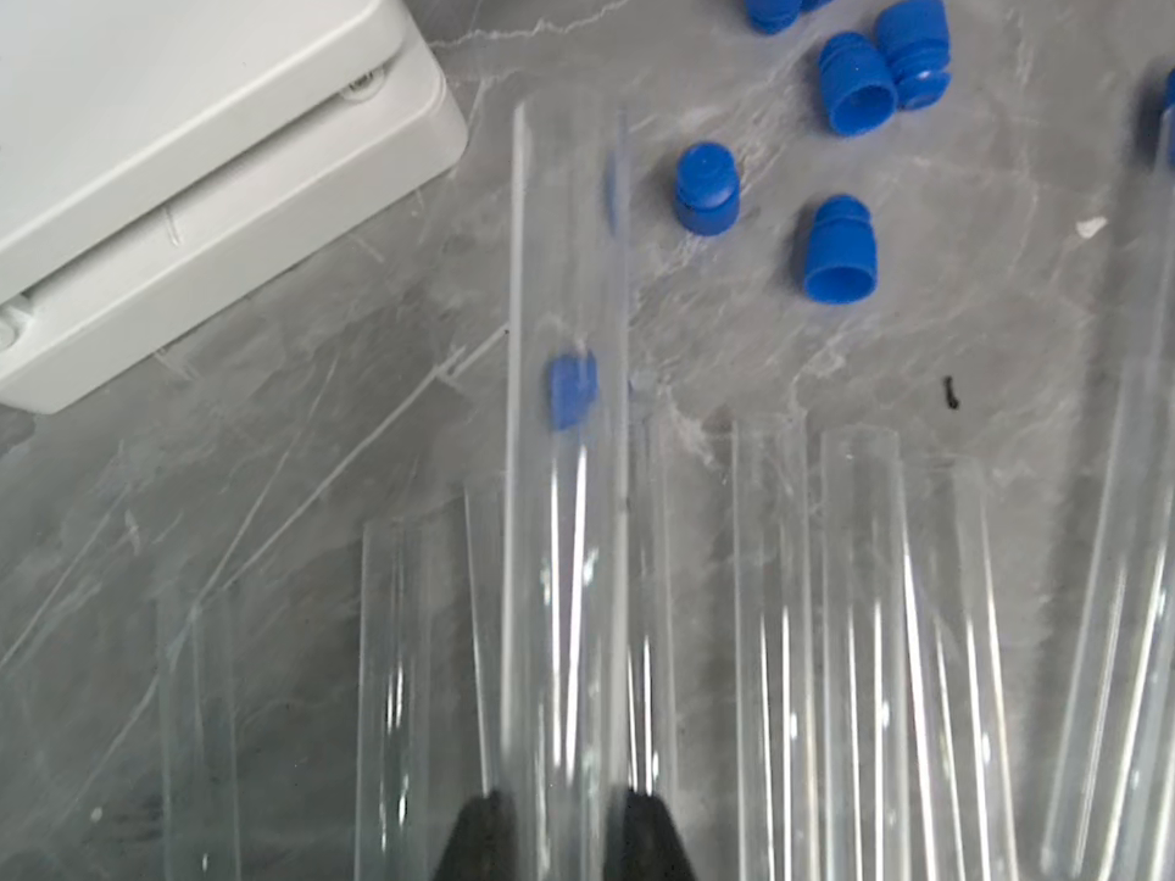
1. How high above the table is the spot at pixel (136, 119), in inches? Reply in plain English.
Relative to the table, the height of the spot at pixel (136, 119) is 2.2 inches.
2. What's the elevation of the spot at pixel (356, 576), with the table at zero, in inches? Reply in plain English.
The spot at pixel (356, 576) is 0.0 inches above the table.
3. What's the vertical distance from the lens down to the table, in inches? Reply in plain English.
The camera is 7.1 inches above the table.
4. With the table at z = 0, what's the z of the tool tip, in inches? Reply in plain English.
To bring its tips level with the table, the hand must descend 3.1 inches.
